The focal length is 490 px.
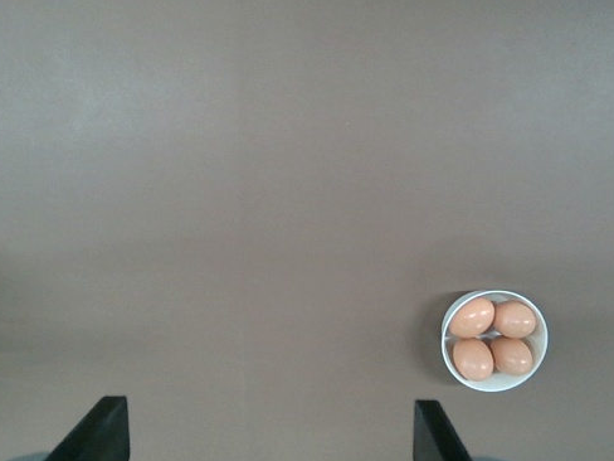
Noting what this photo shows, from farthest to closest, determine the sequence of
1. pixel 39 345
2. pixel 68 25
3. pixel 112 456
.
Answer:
pixel 39 345, pixel 68 25, pixel 112 456

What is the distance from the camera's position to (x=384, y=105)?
55.1 cm

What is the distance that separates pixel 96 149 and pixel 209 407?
1.118 ft

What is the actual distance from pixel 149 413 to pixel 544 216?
21.15 inches

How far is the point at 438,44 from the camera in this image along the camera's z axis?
0.541 metres

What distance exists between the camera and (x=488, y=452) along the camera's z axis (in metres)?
0.607

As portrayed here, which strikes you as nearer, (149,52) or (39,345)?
(149,52)

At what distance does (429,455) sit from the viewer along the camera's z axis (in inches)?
5.01

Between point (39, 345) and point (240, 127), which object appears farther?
point (39, 345)

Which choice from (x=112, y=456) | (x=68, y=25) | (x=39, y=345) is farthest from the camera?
(x=39, y=345)

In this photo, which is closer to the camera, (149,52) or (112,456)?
(112,456)

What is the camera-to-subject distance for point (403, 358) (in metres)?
0.592

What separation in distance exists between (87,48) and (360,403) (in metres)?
0.527

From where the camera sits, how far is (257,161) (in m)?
0.562

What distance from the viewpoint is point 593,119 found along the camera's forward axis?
549 mm

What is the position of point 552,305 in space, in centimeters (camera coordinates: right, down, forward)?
(29.5, 9.0, 58.0)

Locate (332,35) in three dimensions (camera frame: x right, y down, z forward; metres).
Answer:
(0.029, -0.216, 0.541)

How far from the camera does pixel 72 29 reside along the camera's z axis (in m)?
0.544

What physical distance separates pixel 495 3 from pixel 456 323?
0.357 meters

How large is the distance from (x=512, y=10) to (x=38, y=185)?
577 mm

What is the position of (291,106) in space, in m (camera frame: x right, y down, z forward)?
(-0.018, -0.140, 0.553)

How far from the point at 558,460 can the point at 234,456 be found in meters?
0.408

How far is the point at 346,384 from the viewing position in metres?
0.599
